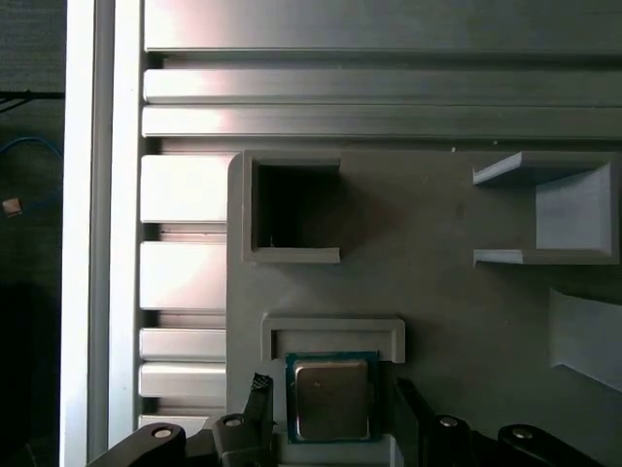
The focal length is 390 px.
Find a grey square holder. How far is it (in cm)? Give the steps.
Position in the image: (575, 184)
Opposite edges: (546, 152), (546, 264)
Span in pixels = 264 − 152 = 112 px
Real span ≈ 3.8 cm
Depth = focal length × real span ÷ span in pixels = 390 × 3.8 ÷ 112 = 13.2 cm
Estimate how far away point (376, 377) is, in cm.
15.9
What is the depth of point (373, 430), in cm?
15.7
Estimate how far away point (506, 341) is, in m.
0.168
